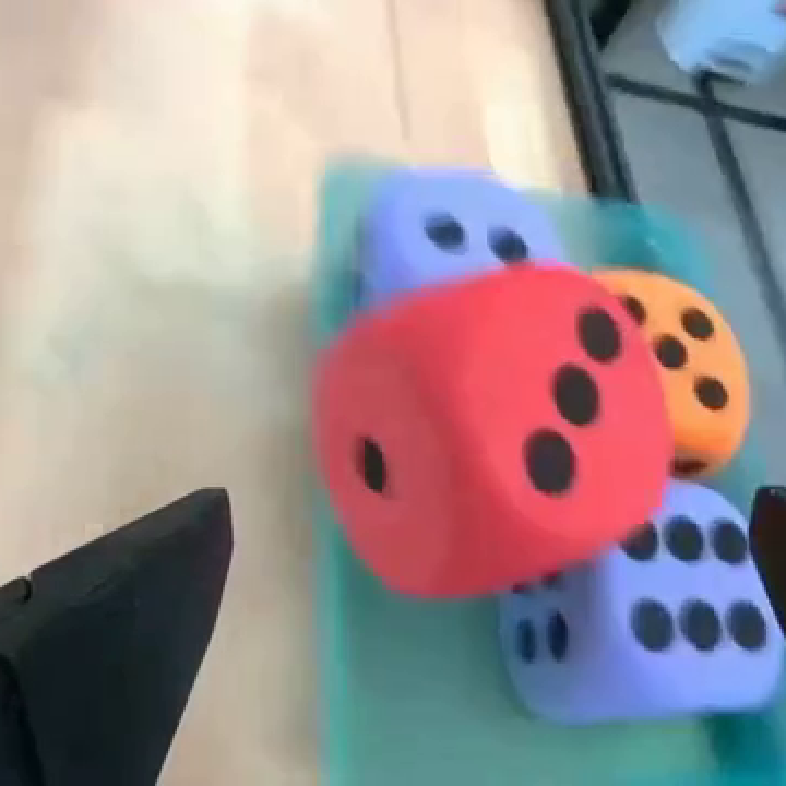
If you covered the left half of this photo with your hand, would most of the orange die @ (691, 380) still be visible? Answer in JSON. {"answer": "yes"}
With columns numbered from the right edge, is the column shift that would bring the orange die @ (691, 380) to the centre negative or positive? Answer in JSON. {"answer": "positive"}
